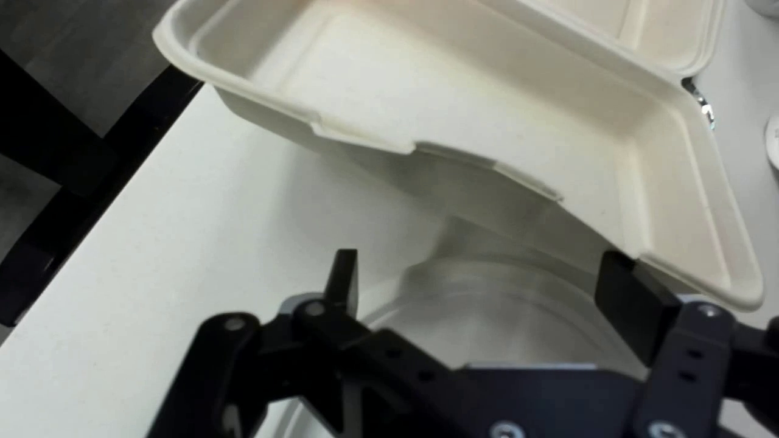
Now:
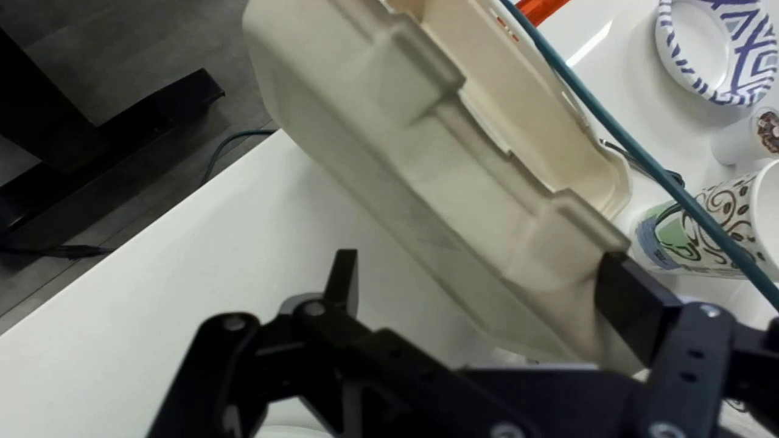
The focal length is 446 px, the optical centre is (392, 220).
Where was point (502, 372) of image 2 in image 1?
on the gripper
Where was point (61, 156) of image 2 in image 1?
[74, 175]
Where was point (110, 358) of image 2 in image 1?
[212, 242]
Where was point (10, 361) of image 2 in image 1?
[101, 271]
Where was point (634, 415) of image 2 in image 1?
on the gripper
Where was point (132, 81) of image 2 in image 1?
[117, 94]
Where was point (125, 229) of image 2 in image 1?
hidden
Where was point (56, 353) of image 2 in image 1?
[150, 251]
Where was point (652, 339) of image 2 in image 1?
on the gripper
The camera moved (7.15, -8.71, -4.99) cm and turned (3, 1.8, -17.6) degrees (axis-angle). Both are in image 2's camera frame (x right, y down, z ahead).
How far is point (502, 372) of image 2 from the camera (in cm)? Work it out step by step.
In image 1: it moves with the camera, so can't triangulate
Depth by eye ≈ 9.5 cm
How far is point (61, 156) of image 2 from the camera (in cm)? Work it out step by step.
In image 1: (74, 175)
Lens distortion: small
Without the rotation = (74, 175) rotated by (-3, -1.8, 17.6) degrees = (81, 100)
Disparity in y = 100 - 156 = -56 px
Pixels from centre = 100 - 220 = -120 px
Depth = (focal length × move down - pixels from centre × move ahead) / disparity = (446 × (-8.71) - (-120) × (-4.99)) / (-56) = (-3884.66 - 598.8) / (-56) = -4483.46 / (-56) = 80.1 cm
